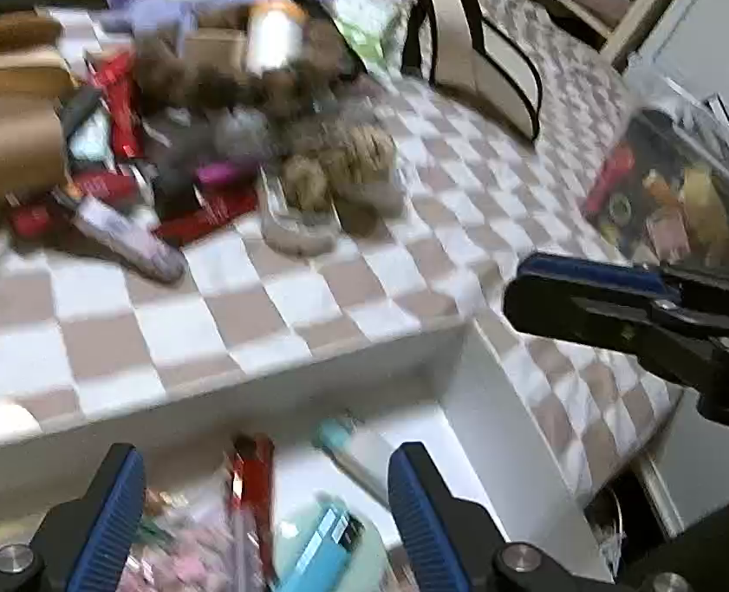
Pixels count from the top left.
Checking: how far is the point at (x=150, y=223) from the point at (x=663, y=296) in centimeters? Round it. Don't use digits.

Twenty-seven centimetres

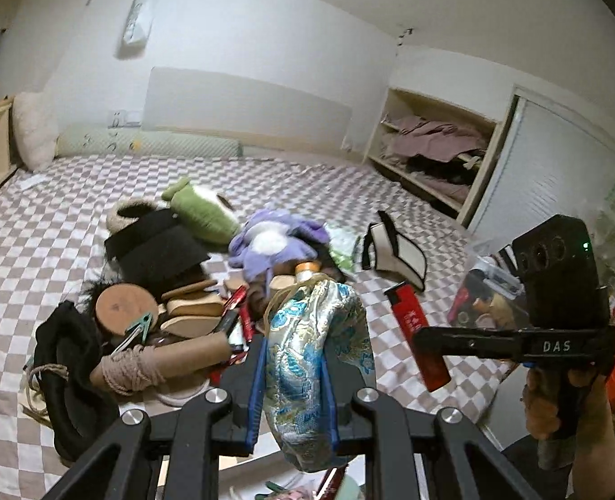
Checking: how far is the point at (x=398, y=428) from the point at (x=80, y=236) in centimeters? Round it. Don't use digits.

Seventy-one centimetres

